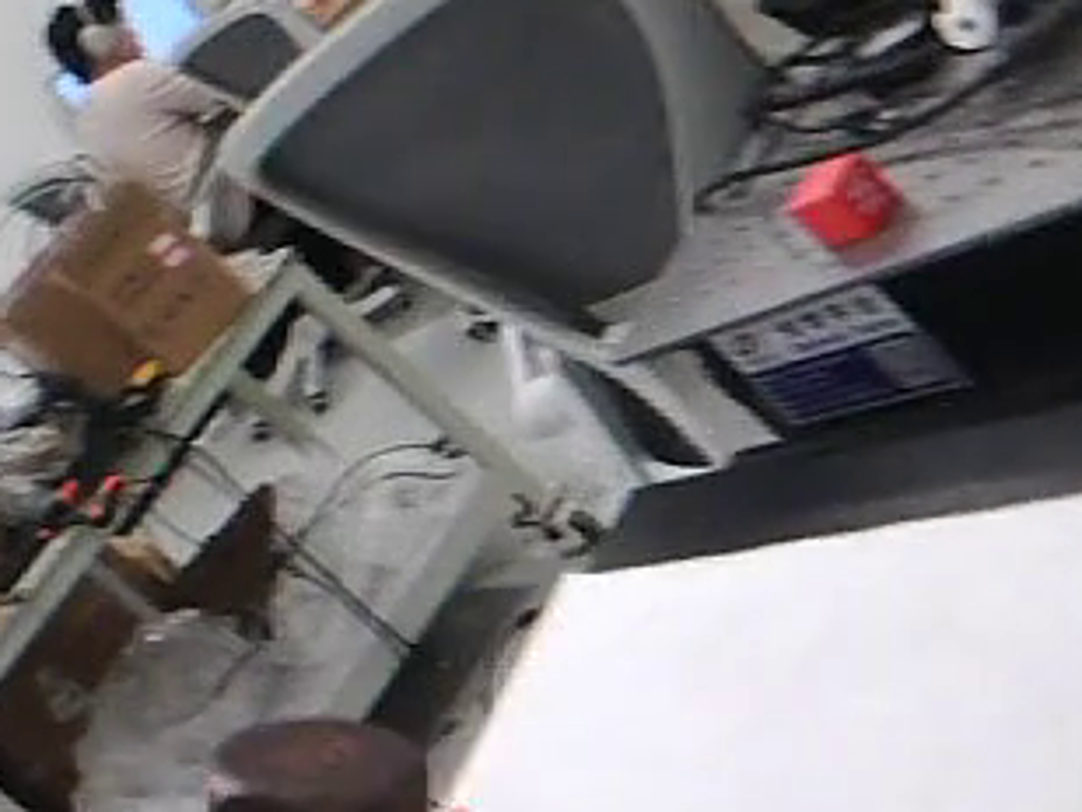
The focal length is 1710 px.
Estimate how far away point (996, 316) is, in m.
0.749
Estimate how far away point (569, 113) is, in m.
1.302
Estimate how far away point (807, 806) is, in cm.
64.8
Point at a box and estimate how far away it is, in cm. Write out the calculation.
Pixel: (127, 292)
Edge pixels: (54, 370), (188, 236)
Span in pixels = √((188 − 54)² + (370 − 236)²) = 190 px
True span ≈ 28.7 cm
Depth = focal length × true span ÷ span in pixels = 1710 × 28.7 ÷ 190 = 258.3 cm
